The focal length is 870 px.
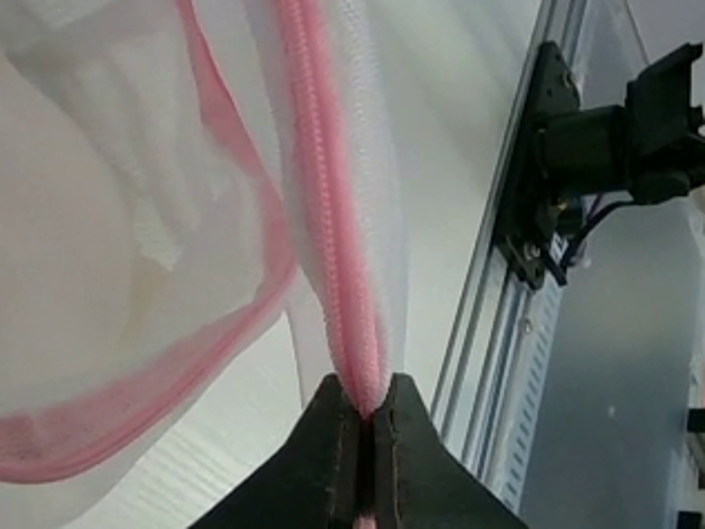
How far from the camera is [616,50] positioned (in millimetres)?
855

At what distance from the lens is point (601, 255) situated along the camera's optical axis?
0.773 metres

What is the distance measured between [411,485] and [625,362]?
76.3 centimetres

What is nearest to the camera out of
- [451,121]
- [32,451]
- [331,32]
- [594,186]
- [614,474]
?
[331,32]

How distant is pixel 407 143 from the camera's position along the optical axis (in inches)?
19.76

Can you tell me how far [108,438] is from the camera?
0.306 metres

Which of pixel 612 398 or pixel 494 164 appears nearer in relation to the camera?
pixel 494 164

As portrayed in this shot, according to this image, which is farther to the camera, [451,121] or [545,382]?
[545,382]

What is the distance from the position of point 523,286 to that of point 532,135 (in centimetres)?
11.2

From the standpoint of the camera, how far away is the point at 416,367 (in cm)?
49.2

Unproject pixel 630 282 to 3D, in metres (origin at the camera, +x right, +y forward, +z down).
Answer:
(0.270, 0.843, 0.017)

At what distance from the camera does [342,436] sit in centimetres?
11.2

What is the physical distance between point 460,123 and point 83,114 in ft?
0.975

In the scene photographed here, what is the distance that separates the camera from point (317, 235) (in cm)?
12.7

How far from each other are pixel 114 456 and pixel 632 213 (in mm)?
675

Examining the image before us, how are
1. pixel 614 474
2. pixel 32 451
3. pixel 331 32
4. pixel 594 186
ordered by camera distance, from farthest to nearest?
pixel 614 474 > pixel 594 186 > pixel 32 451 > pixel 331 32

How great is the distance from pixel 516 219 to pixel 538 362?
0.357ft

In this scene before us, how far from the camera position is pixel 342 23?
13.7 cm

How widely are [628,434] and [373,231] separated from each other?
73.8 cm

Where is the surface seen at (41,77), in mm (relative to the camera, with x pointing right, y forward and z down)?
(-110, 310, -66)

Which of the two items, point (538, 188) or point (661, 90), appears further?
point (538, 188)

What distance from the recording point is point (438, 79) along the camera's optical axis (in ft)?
1.774

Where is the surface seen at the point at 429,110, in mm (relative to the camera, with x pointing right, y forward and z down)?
(46, 526, -92)
